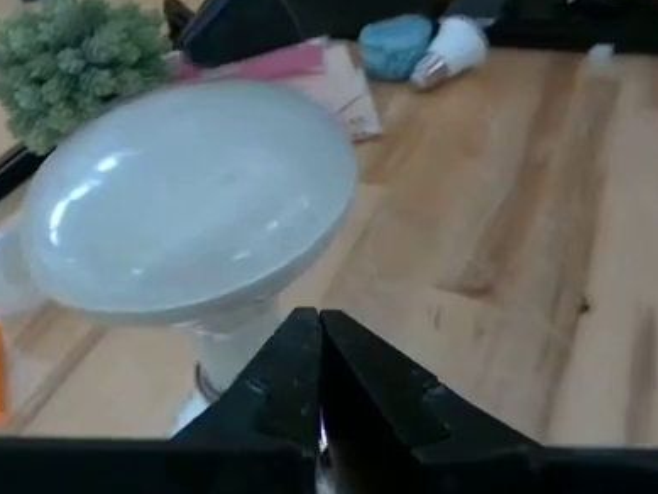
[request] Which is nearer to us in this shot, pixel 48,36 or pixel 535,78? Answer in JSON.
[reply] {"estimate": "pixel 48,36"}
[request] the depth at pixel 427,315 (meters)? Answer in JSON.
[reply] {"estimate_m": 0.311}
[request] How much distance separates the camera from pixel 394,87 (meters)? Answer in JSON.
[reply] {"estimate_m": 0.491}
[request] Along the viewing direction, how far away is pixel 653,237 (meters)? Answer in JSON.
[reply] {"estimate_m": 0.336}
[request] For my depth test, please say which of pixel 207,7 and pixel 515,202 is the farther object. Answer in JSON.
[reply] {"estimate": "pixel 515,202"}
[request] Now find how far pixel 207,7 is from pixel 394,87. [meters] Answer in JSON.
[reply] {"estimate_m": 0.336}
